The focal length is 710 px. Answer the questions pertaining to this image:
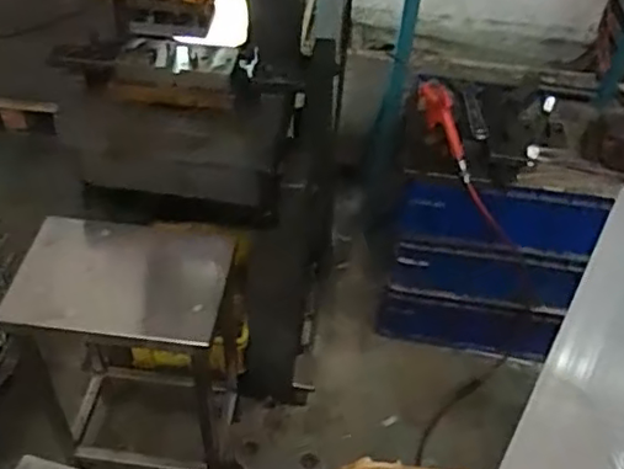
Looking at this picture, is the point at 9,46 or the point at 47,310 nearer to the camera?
the point at 47,310

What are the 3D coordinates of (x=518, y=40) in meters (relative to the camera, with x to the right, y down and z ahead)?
(0.638, -0.599, 2.245)

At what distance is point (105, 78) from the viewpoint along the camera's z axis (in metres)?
1.12

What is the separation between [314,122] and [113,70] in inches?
21.37

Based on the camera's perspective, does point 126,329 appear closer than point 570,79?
Yes

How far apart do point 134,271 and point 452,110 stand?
60.7 centimetres

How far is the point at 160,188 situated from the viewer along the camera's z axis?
1.19m

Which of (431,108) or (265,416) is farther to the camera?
(265,416)

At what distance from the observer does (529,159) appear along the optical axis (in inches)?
51.58

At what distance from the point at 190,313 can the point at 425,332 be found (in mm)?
717

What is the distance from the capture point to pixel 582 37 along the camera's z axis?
7.202 feet

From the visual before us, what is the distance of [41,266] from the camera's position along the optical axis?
42.36 inches

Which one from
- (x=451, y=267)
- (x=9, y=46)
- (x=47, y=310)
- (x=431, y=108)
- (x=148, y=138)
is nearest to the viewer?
(x=47, y=310)

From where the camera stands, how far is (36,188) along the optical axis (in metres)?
1.69

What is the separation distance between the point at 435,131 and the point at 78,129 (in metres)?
0.61

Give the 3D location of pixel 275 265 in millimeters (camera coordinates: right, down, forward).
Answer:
(-77, 64, 1479)

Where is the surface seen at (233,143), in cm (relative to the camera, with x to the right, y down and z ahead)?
(-12.5, -14.4, 113.1)

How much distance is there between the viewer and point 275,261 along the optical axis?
1476mm

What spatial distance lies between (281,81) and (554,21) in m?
1.33

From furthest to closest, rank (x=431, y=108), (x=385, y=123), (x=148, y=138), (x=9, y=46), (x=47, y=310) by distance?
(x=385, y=123), (x=9, y=46), (x=431, y=108), (x=148, y=138), (x=47, y=310)

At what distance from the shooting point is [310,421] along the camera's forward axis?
157.7 centimetres

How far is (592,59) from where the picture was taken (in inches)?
91.04

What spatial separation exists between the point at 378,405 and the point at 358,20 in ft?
4.12
